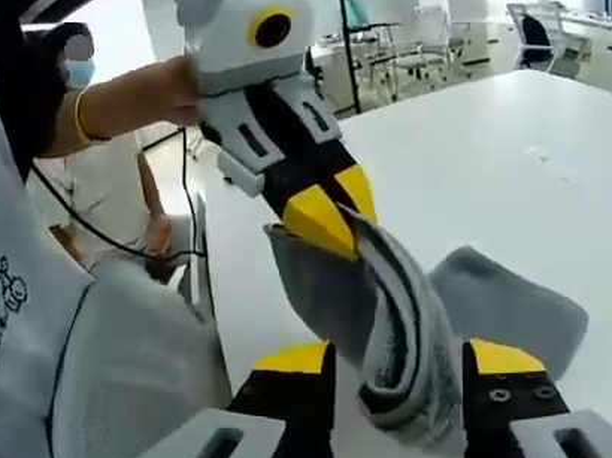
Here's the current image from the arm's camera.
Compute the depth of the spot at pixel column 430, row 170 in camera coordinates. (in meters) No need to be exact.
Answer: Approximately 0.52 meters
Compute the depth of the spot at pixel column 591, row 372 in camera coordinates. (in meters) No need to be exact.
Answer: Approximately 0.18 meters
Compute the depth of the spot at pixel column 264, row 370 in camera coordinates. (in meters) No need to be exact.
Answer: Approximately 0.09 meters
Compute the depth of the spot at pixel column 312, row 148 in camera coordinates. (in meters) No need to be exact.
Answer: Approximately 0.19 meters
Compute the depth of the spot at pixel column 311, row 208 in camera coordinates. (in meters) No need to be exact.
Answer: Approximately 0.17 meters
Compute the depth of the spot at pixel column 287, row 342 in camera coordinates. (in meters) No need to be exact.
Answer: Approximately 0.34 meters
